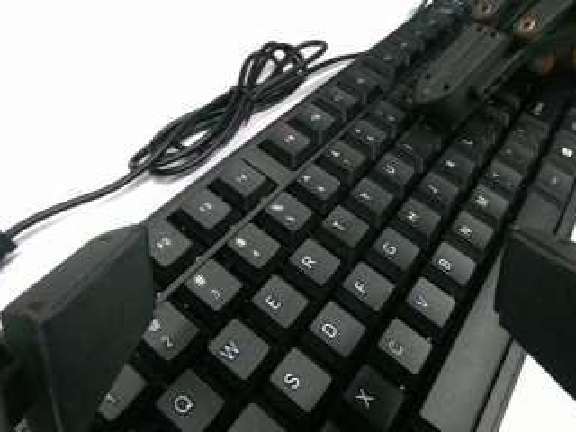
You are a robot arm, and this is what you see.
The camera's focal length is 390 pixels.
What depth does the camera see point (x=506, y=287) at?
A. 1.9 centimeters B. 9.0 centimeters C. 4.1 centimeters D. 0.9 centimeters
B
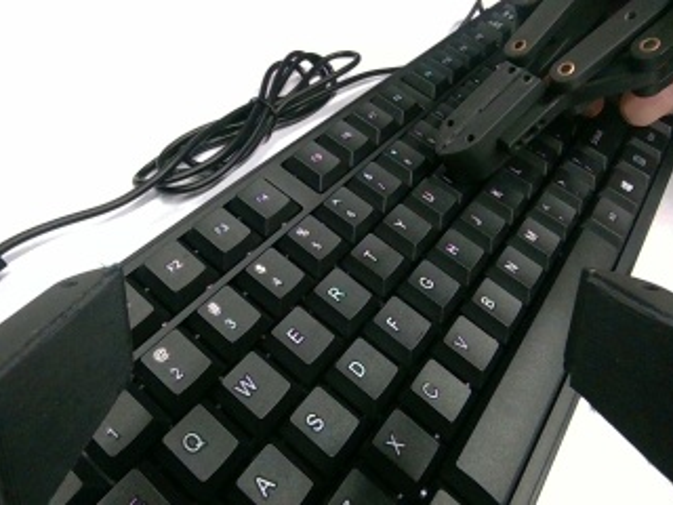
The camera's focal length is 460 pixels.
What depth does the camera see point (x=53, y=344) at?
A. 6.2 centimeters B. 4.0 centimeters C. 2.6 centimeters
A
